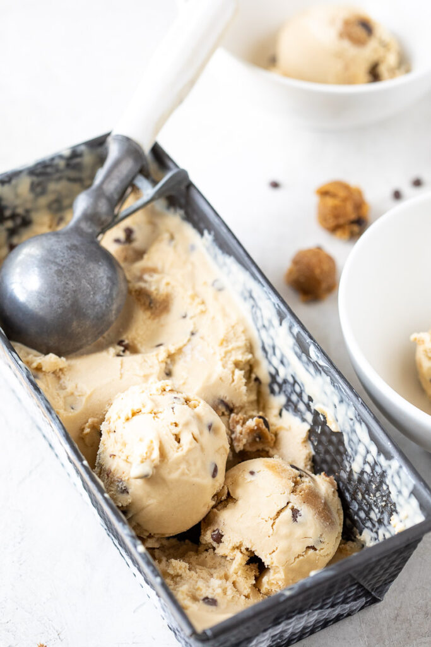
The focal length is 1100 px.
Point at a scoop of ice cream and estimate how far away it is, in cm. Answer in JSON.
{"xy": [162, 458], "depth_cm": 41.1}
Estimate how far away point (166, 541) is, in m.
0.43
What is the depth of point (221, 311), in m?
0.47
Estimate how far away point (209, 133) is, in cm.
59.7
